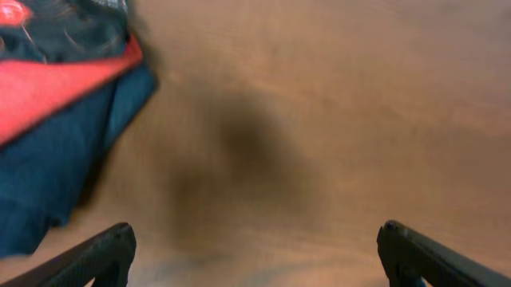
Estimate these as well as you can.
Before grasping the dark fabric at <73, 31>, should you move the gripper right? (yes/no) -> no
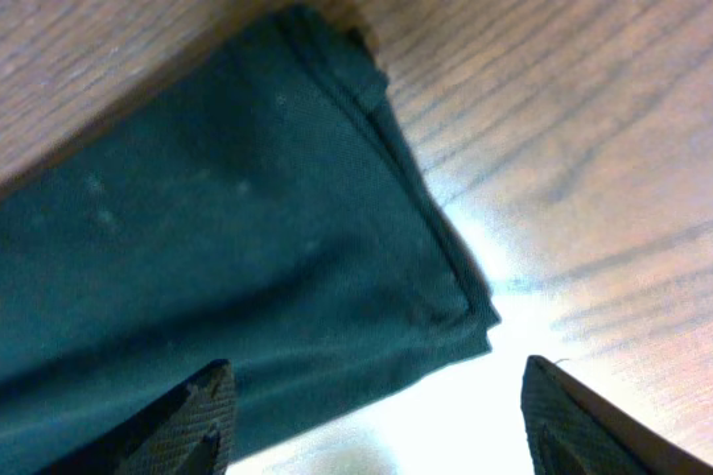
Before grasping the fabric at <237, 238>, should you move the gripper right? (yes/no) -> no
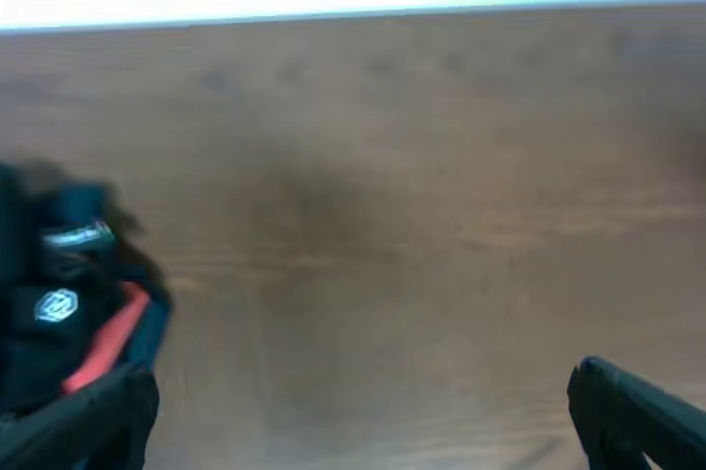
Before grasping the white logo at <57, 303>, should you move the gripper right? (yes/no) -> no
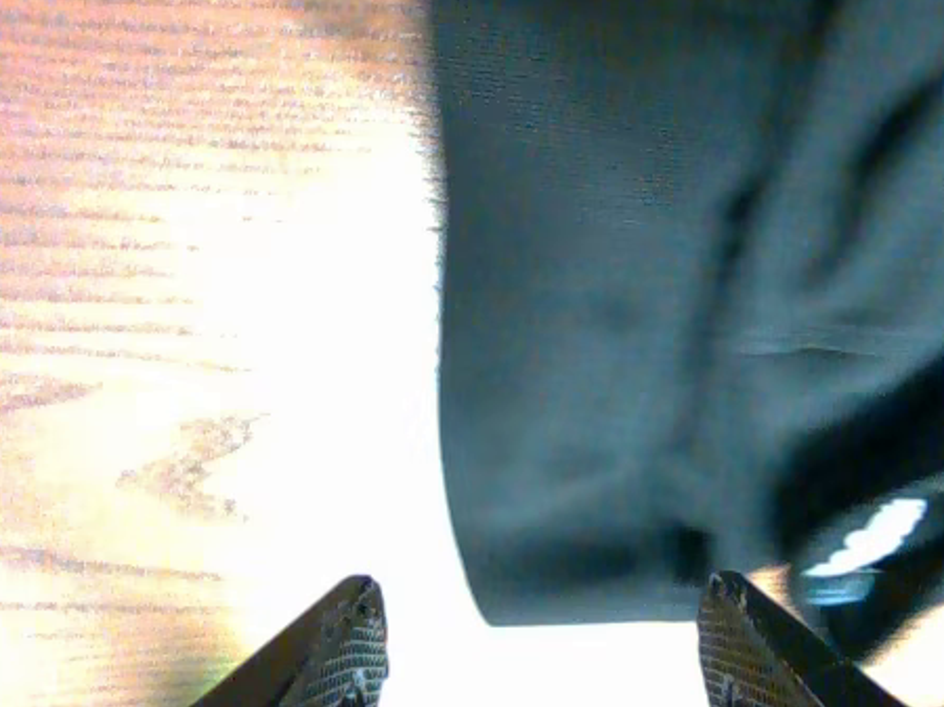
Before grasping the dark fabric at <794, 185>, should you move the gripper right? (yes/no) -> yes
